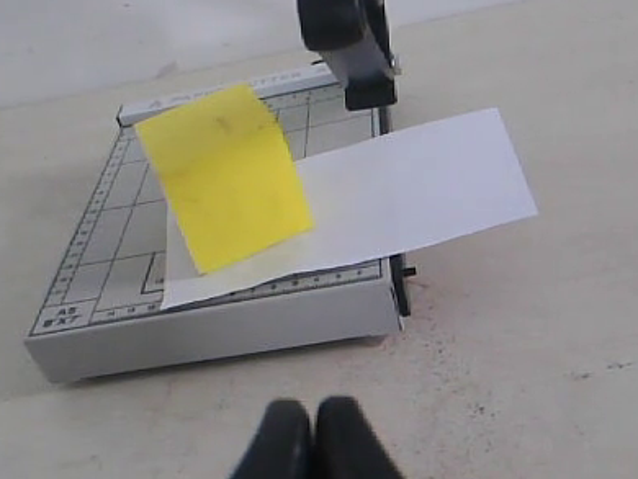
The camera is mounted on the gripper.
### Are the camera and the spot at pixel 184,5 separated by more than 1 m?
Nope

